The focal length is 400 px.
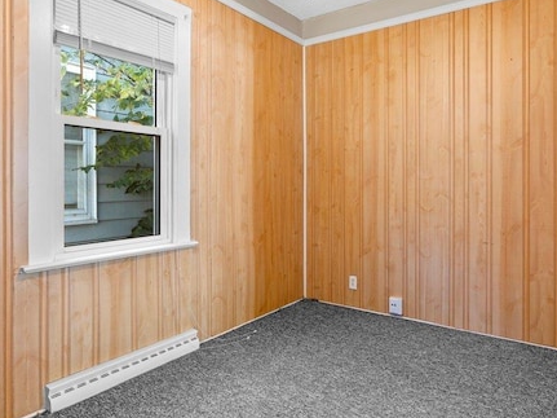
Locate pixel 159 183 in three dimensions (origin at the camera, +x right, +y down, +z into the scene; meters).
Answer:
(-0.77, -0.17, 2.60)

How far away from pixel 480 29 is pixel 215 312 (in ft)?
9.05

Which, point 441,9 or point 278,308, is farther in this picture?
point 278,308

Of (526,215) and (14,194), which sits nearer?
(14,194)

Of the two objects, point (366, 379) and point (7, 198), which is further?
point (366, 379)

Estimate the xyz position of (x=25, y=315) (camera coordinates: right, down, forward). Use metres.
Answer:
(-1.18, 0.49, 1.91)

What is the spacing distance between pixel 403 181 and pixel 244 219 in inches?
51.2

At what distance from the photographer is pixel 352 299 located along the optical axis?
354cm

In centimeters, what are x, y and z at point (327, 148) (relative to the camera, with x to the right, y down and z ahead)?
(44, -55, 360)

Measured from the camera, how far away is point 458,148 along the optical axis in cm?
293

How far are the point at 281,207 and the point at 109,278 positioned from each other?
5.29 ft

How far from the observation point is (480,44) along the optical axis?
2.79 m

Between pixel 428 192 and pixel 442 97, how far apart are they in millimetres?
720

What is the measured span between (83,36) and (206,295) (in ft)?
5.76

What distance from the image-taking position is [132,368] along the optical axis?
7.60 ft

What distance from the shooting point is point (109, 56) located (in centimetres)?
222

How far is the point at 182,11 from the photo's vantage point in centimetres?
253

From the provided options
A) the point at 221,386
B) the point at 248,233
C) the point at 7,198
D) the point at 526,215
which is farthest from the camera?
the point at 248,233

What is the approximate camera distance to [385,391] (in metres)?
2.16

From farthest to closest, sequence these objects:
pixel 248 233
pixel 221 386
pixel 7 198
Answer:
1. pixel 248 233
2. pixel 221 386
3. pixel 7 198

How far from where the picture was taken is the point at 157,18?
2416mm

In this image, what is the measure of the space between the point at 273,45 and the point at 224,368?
98.2 inches

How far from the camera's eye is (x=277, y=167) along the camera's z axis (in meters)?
3.42
